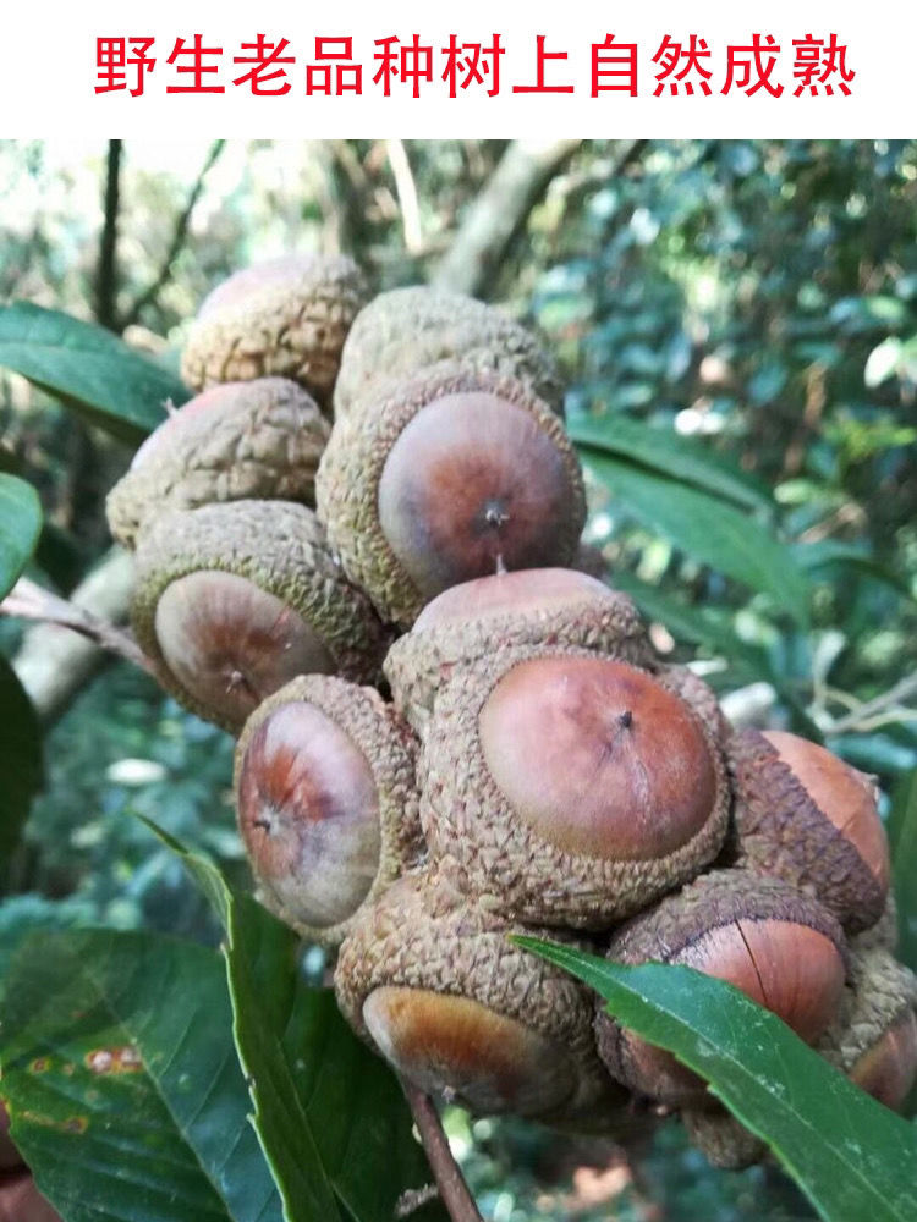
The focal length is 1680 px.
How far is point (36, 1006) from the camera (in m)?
0.149
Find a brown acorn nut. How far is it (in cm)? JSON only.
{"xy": [570, 786], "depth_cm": 13.4}
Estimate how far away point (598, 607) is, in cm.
14.4
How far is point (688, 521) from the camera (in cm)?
19.6
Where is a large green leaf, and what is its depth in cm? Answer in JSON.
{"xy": [709, 532], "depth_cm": 19.6}
